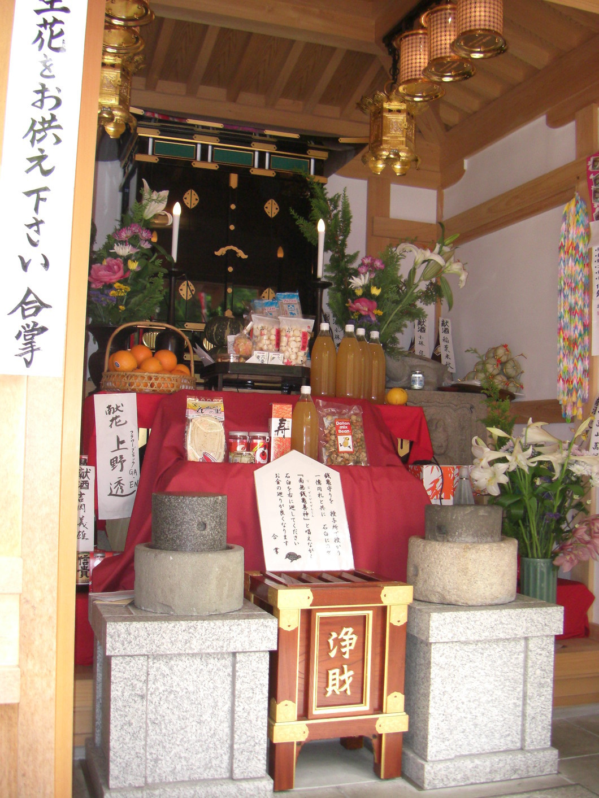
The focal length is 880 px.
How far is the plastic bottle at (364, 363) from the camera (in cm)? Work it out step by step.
Edge pixels: (362, 327), (367, 399)
Physical size ≈ 27.9 cm
Size in pixels = √((367 − 362)² + (399 − 327)²) = 72 px
Distance = focal length × physical size ÷ size in pixels = 880 × 27.9 ÷ 72 = 341.0 cm
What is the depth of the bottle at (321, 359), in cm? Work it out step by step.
Edge pixels: (324, 322), (322, 396)
Physical size ≈ 28.0 cm
Size in pixels = √((324 − 322)² + (396 − 322)²) = 74 px
Distance = focal length × physical size ÷ size in pixels = 880 × 28.0 ÷ 74 = 333.0 cm
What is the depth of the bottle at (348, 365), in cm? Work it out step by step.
Edge pixels: (348, 324), (348, 397)
Physical size ≈ 27.8 cm
Size in pixels = 397 − 324 = 73 px
Distance = focal length × physical size ÷ size in pixels = 880 × 27.8 ÷ 73 = 335.1 cm
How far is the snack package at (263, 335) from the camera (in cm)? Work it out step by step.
Edge pixels: (265, 316), (265, 351)
Physical size ≈ 13.8 cm
Size in pixels = 351 − 316 = 35 px
Distance = focal length × physical size ÷ size in pixels = 880 × 13.8 ÷ 35 = 347.0 cm
